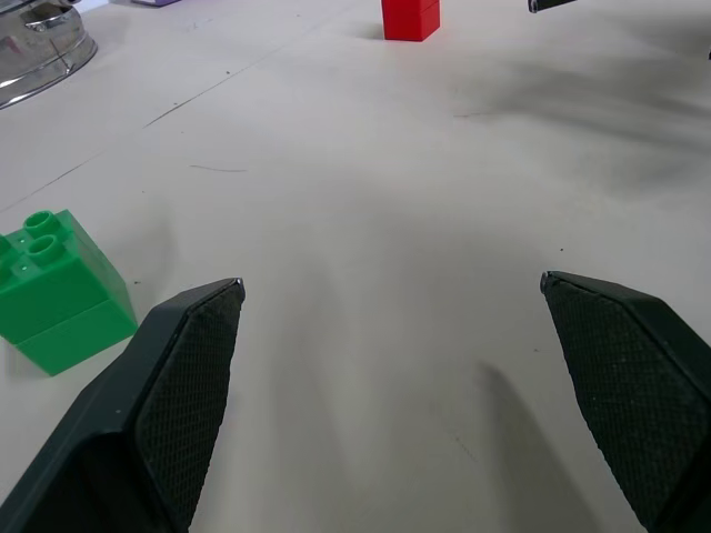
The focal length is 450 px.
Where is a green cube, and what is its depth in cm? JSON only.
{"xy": [64, 304], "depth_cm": 14.1}
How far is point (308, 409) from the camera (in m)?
0.127
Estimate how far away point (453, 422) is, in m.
0.119
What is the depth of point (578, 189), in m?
0.179
